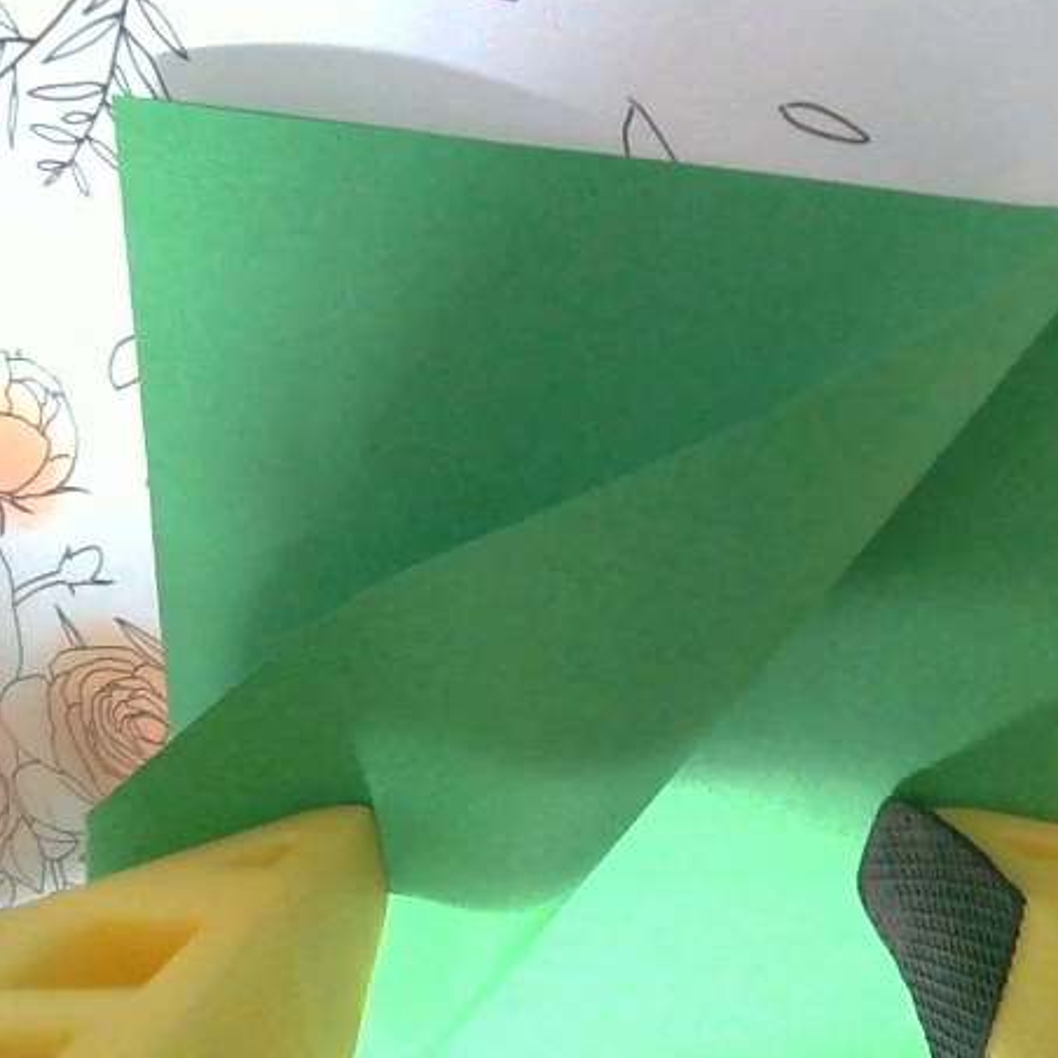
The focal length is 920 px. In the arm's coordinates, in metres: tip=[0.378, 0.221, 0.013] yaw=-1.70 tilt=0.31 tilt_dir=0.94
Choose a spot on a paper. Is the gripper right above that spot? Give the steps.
Paper: pixel (525, 497)
Where the gripper would land: (656, 840)
Offset right in the image ~ -0.012 m
Offset up in the image ~ 0.037 m
Image right, in the arm's axes = (cos(yaw), sin(yaw)) = (cos(-1.70), sin(-1.70)) = (-0.129, -0.992)
Image up, in the arm's axes = (-sin(yaw), cos(yaw)) = (0.992, -0.129)
Move = offset right * image right + offset up * image up = -0.012 * (-0.129, -0.992) + 0.037 * (0.992, -0.129) = (0.038, 0.007) m
New position = tip + move = (0.378, 0.221) + (0.038, 0.007) = (0.416, 0.228) m
Length of the move = sqrt(0.038**2 + 0.007**2) = 0.039 m
Lined up (within 0.02 m)? 0.039 >= 0.02, so no
